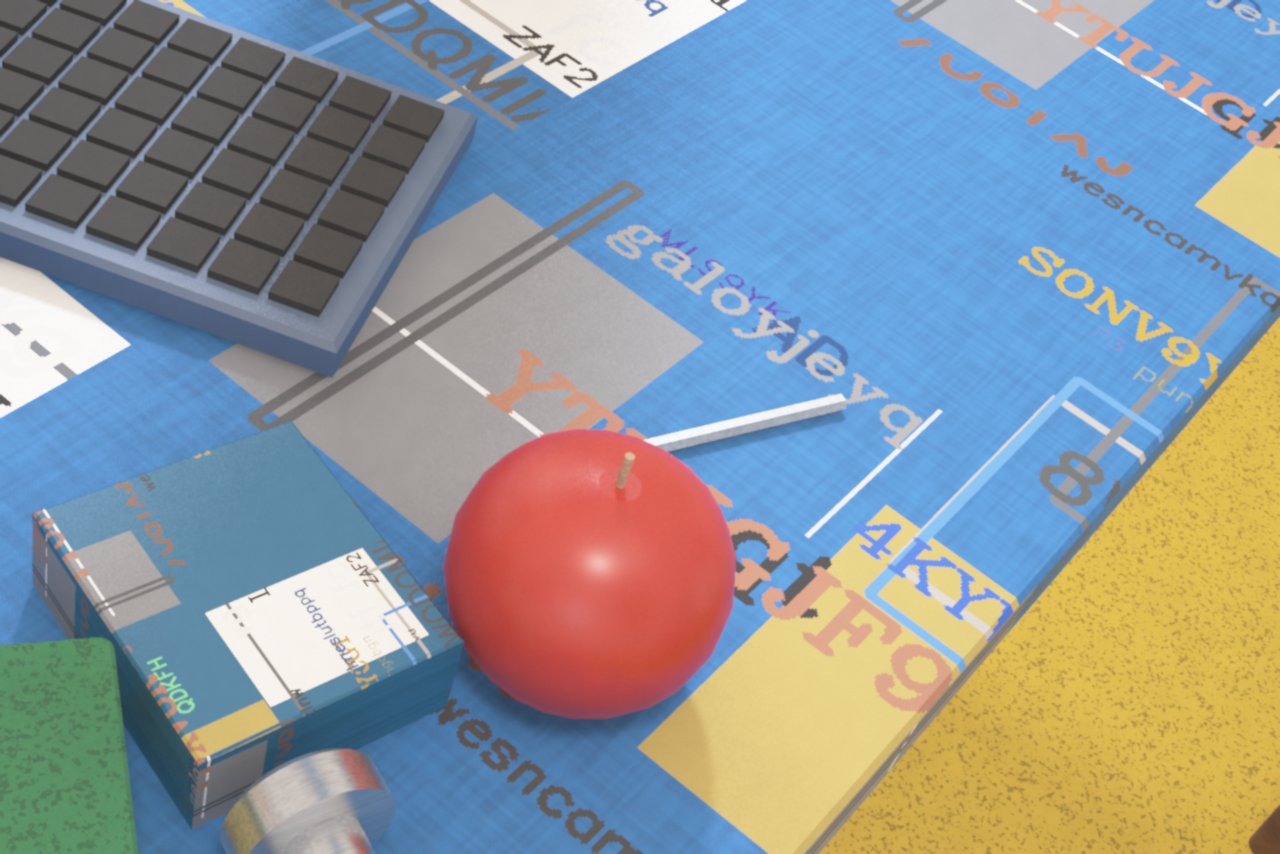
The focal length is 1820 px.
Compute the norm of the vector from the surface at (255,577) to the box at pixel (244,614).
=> 12 mm
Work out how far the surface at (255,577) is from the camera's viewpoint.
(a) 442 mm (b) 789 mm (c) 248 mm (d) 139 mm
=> (a)
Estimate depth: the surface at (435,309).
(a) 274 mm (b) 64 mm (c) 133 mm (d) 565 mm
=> (d)
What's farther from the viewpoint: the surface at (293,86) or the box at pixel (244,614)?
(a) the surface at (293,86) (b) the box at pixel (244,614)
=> (a)
